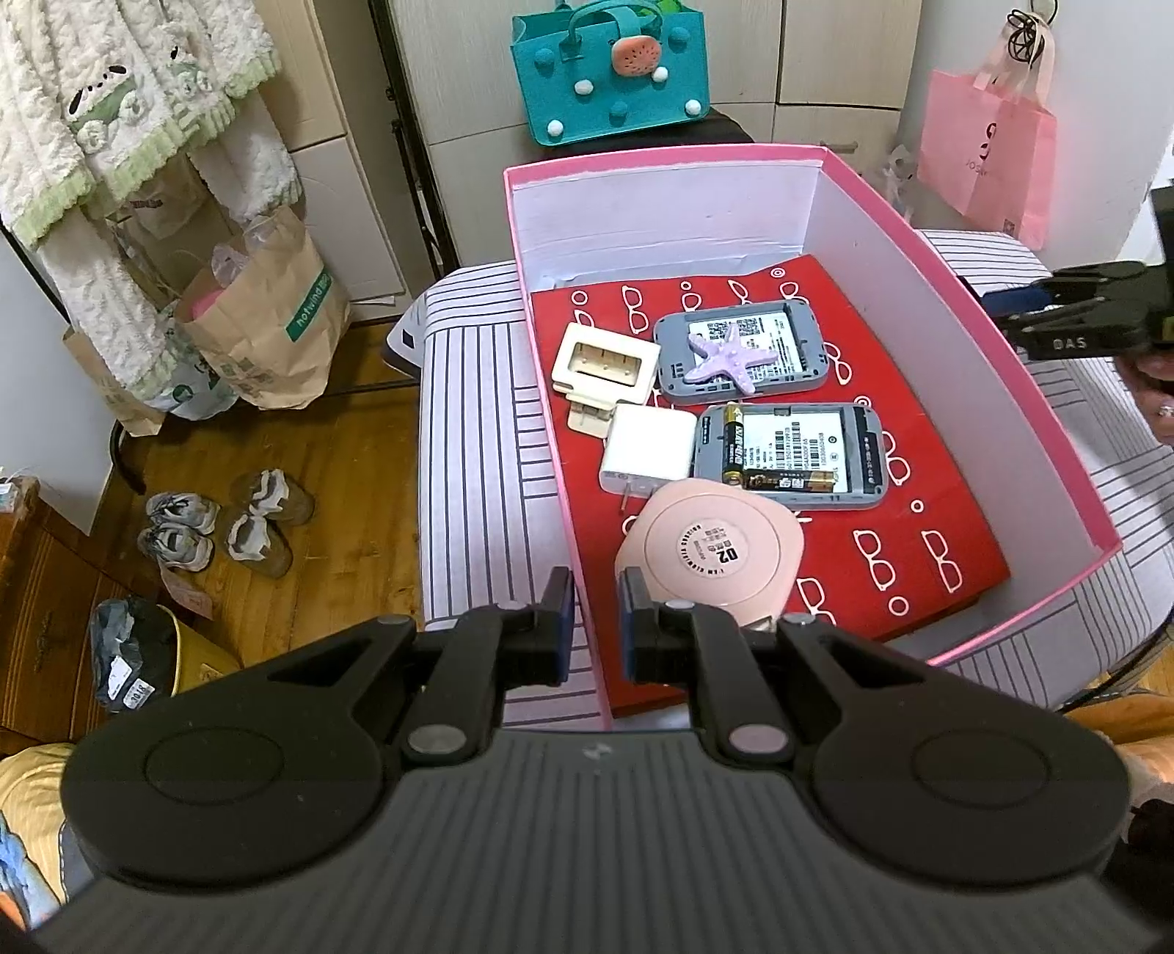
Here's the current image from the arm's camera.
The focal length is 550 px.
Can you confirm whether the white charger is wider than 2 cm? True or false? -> true
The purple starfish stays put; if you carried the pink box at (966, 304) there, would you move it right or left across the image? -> left
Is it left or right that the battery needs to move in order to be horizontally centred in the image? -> left
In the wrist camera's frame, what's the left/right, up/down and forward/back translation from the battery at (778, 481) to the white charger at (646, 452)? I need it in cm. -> 6.3 cm left, then 1.4 cm up, then 1.0 cm forward
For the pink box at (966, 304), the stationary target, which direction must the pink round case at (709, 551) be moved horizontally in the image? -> right
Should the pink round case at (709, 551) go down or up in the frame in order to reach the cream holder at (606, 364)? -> up
